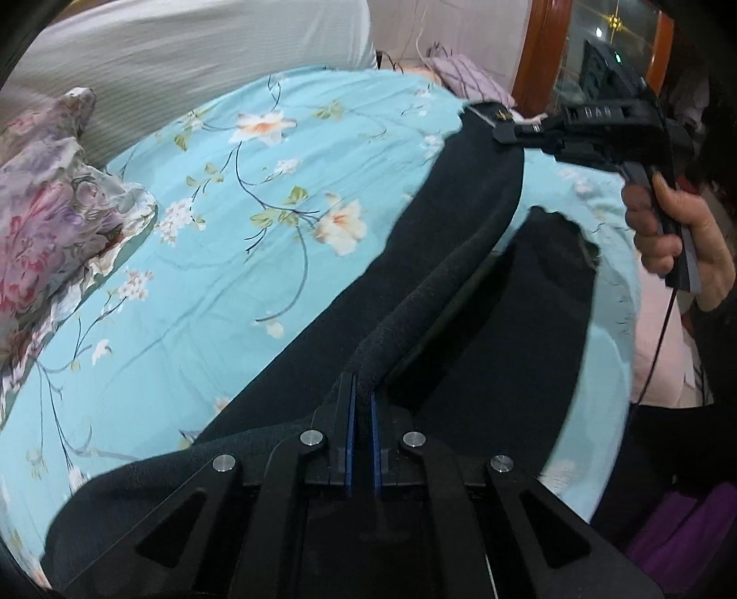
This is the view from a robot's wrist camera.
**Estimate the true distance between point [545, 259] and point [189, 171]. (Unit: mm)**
433

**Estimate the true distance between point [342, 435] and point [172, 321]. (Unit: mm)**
200

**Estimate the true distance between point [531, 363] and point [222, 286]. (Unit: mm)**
251

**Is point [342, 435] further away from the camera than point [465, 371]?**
no

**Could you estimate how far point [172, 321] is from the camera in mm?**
201

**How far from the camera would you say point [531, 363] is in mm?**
178

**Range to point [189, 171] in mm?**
292

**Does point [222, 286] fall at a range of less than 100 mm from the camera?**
no

